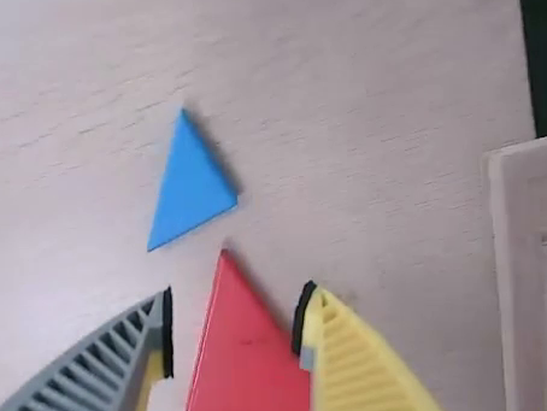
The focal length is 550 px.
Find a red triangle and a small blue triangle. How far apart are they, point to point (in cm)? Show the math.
Red triangle: pixel (248, 353), depth ~ 19.3 cm
Small blue triangle: pixel (187, 186), depth ~ 17.5 cm
Offset in the image plane ~ 6.1 cm
Depth offset = 19.3 - 17.5 = 1.8 cm
Distance = sqrt(offset in the image plane**2 + depth offset**2) = sqrt(6.1**2 + 1.8**2) = 6.4 cm
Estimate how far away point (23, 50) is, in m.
0.164
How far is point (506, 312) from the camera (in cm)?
18.5
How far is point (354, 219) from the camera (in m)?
0.179
